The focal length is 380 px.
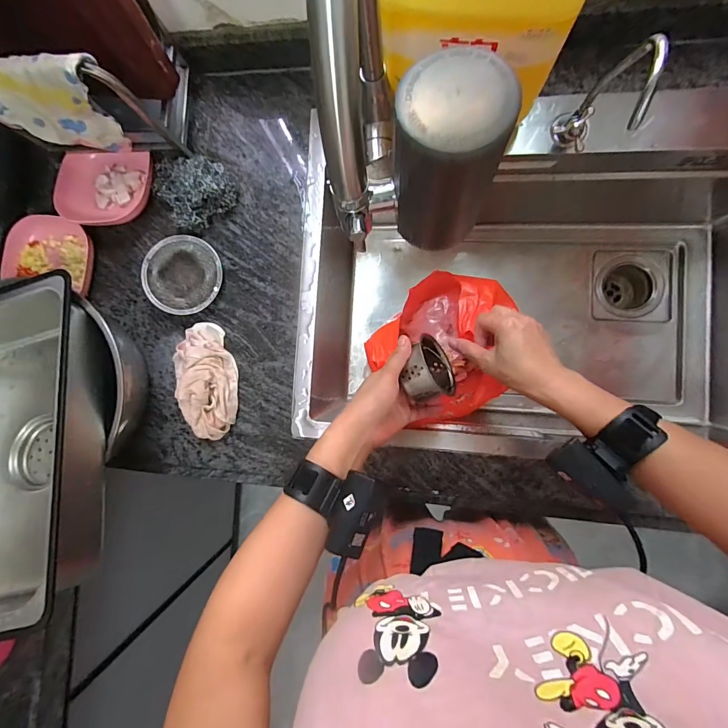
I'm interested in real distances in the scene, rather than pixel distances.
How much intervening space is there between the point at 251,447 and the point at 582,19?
65.8 centimetres

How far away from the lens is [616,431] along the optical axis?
35.2 cm

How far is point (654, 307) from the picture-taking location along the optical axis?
0.675 m

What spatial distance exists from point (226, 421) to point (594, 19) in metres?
0.656

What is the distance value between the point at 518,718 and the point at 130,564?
0.946 meters

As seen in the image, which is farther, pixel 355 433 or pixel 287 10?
pixel 287 10

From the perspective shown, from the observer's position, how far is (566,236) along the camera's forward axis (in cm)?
68.8

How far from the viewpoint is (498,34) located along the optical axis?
13.47 inches

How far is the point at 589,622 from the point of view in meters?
0.229

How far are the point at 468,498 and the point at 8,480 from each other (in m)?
0.563

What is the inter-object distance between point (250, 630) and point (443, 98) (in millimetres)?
382

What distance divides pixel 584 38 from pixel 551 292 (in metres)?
0.361

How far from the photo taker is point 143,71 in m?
0.425

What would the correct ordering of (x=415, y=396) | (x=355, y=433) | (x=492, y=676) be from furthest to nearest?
(x=415, y=396), (x=355, y=433), (x=492, y=676)

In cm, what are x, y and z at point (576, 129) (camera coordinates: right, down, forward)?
(24.0, -26.7, 43.9)

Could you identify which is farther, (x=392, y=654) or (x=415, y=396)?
(x=415, y=396)

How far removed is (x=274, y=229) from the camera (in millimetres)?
528

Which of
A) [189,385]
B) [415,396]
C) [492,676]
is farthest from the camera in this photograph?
[189,385]

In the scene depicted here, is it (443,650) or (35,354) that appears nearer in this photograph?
(443,650)

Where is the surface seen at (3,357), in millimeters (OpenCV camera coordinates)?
(-495, -9, 502)

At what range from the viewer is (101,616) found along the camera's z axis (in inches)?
30.31

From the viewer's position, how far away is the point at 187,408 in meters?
0.505

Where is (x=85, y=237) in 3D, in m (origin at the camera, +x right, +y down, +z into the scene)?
(-0.414, -0.188, 0.541)
